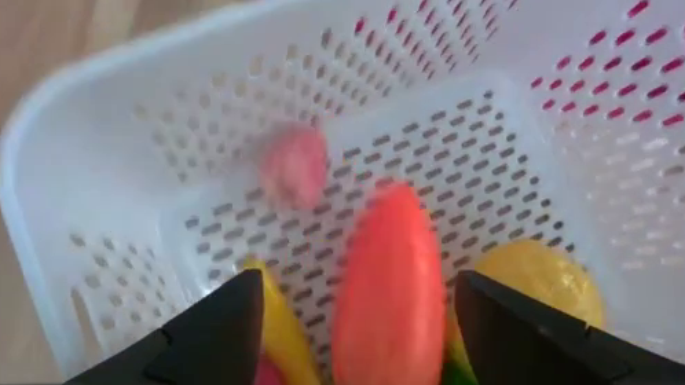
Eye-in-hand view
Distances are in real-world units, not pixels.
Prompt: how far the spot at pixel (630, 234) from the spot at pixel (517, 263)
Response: approx. 2.6 inches

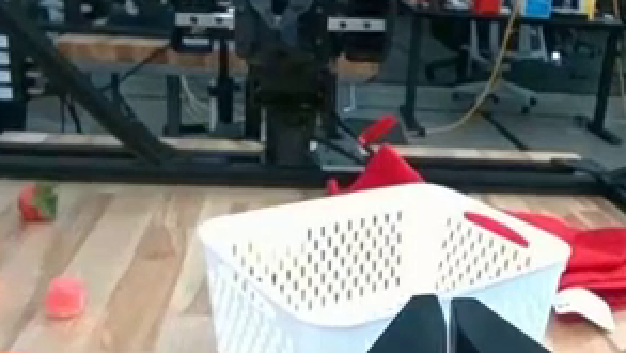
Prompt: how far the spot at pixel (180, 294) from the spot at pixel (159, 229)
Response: approx. 4.9 inches

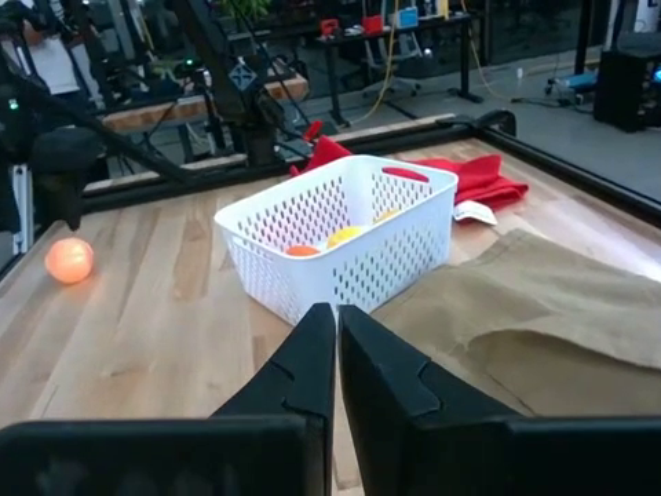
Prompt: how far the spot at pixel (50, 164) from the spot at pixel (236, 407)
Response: approx. 18.3 inches

